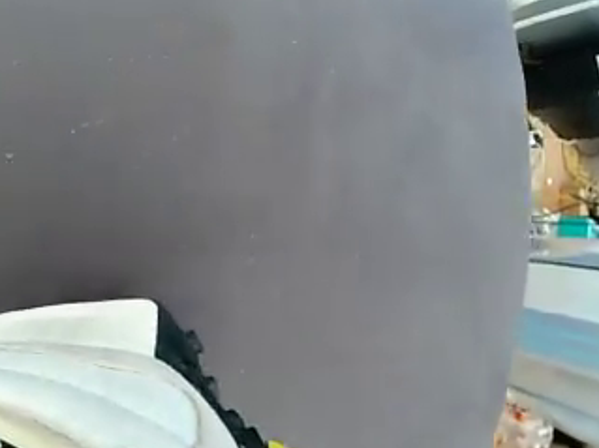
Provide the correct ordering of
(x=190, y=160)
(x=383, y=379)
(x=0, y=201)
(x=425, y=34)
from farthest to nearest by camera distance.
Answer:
(x=425, y=34) > (x=383, y=379) > (x=190, y=160) > (x=0, y=201)

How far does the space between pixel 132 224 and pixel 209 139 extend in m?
0.05

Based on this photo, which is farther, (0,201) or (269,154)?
(269,154)

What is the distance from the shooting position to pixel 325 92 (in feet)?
0.71

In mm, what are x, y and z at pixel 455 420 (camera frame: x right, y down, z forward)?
(132, 150, 275)

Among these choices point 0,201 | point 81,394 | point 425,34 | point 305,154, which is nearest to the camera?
point 81,394

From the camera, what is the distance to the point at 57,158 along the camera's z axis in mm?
151

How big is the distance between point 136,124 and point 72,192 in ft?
0.14

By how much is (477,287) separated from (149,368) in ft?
0.85

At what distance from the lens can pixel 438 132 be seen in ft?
0.86

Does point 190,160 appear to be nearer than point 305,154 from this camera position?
Yes

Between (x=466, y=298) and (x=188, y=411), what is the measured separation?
0.24 m

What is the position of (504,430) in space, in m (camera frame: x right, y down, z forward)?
(1.074, 0.956, 1.605)

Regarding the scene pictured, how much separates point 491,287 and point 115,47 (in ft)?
0.99

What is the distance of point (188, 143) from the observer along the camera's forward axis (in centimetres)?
18.0

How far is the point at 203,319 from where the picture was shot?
0.18m

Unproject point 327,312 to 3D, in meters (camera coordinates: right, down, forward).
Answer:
(0.016, 0.048, 0.215)

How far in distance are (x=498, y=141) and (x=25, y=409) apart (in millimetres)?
346

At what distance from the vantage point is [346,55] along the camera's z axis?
227 mm

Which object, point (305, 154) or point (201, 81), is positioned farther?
point (305, 154)

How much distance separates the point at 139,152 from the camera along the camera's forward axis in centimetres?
16.9

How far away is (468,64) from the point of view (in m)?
0.29

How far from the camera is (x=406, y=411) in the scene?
0.810 ft
